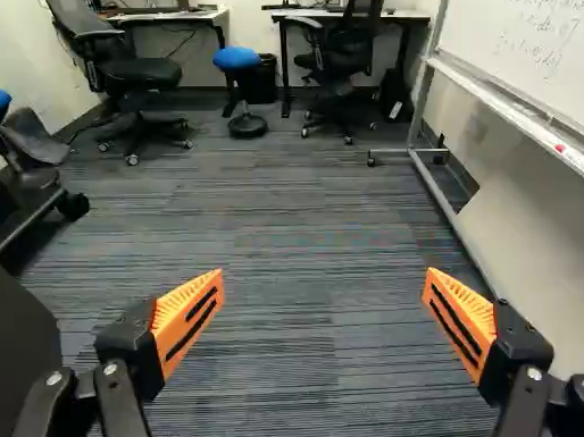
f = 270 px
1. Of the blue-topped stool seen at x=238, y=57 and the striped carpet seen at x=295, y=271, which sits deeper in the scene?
I'd go with the blue-topped stool.
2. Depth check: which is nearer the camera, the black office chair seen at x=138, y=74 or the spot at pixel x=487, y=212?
Pretty sure it's the spot at pixel x=487, y=212.
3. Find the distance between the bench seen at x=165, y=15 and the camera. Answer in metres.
The bench seen at x=165, y=15 sits about 2.11 m away.
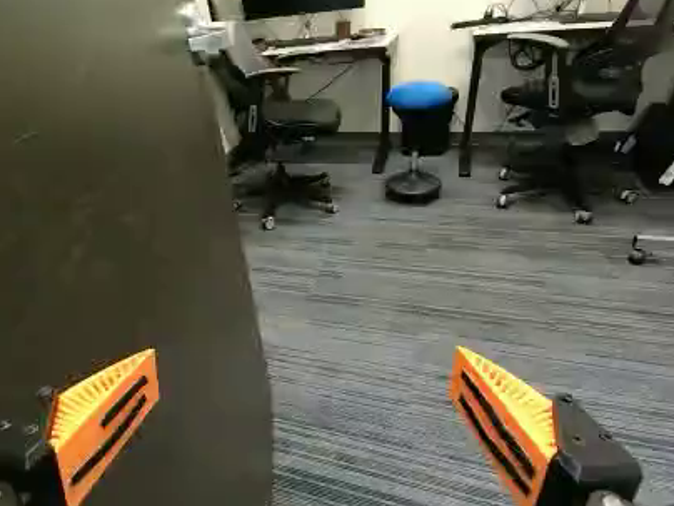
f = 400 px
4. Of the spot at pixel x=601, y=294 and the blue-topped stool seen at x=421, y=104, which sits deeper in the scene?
I'd go with the blue-topped stool seen at x=421, y=104.
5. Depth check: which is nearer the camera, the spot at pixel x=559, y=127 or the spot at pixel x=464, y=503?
Pretty sure it's the spot at pixel x=464, y=503.
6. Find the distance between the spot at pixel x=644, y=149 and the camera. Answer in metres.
The spot at pixel x=644, y=149 sits about 2.46 m away.
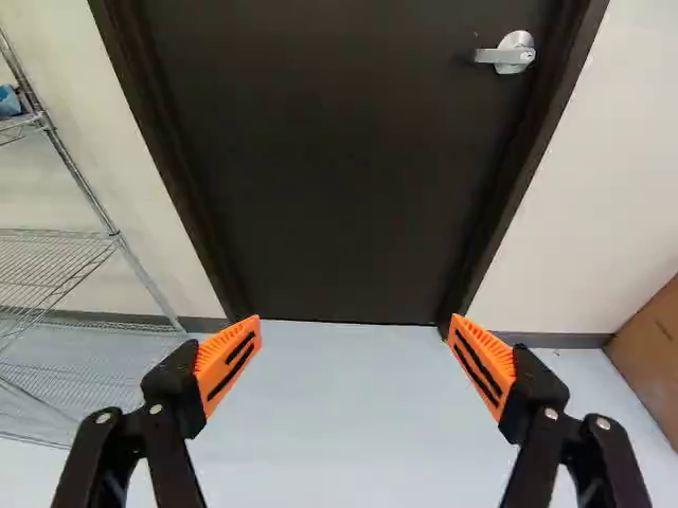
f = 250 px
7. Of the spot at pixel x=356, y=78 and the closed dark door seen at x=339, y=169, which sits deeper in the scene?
I'd go with the closed dark door seen at x=339, y=169.
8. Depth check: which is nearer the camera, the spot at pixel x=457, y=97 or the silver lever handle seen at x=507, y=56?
Pretty sure it's the silver lever handle seen at x=507, y=56.
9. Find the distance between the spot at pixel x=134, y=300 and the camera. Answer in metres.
The spot at pixel x=134, y=300 sits about 1.11 m away.
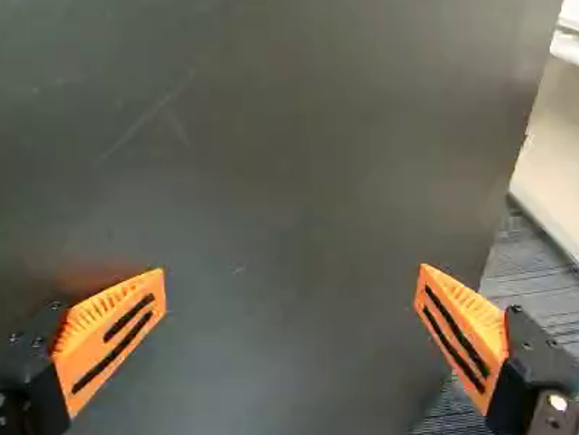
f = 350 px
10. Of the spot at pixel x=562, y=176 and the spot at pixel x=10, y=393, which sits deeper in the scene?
I'd go with the spot at pixel x=562, y=176.
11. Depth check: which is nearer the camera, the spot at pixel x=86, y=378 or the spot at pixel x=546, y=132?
Pretty sure it's the spot at pixel x=86, y=378.
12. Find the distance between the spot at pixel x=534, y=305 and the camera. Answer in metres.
The spot at pixel x=534, y=305 sits about 1.12 m away.
